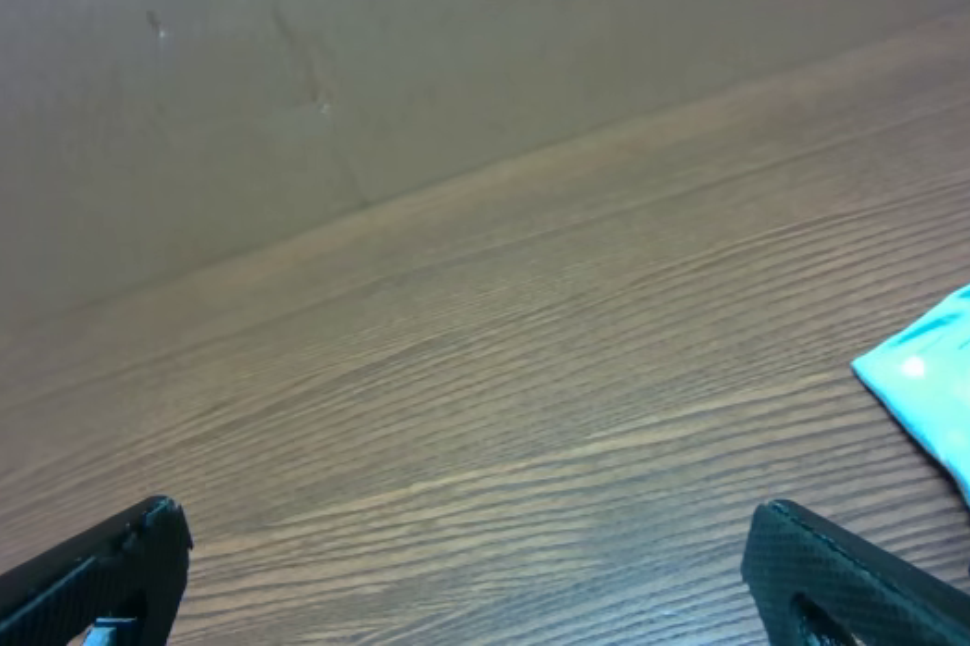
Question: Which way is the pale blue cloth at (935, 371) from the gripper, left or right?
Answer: I'm going with right.

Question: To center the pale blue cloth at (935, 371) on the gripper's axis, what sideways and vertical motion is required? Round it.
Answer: Move 20 cm to the right and 6 cm down.

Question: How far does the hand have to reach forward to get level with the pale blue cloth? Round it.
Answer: 15 cm more.

